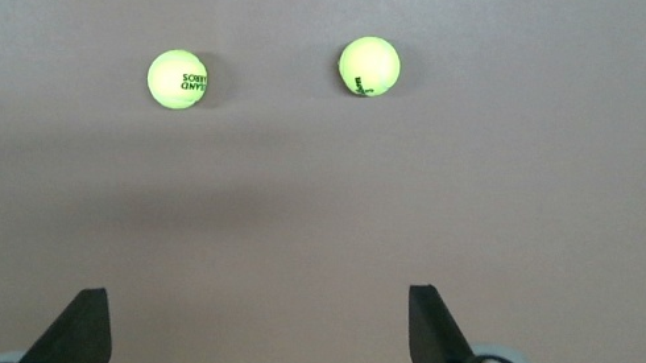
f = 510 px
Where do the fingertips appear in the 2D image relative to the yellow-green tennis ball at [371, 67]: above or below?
Below
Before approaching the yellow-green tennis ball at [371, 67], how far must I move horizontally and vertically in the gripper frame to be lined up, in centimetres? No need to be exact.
10 centimetres to the right, 6 centimetres up
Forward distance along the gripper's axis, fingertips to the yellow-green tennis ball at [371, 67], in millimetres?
Approximately 406 millimetres
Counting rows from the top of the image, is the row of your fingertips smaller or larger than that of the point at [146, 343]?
Smaller
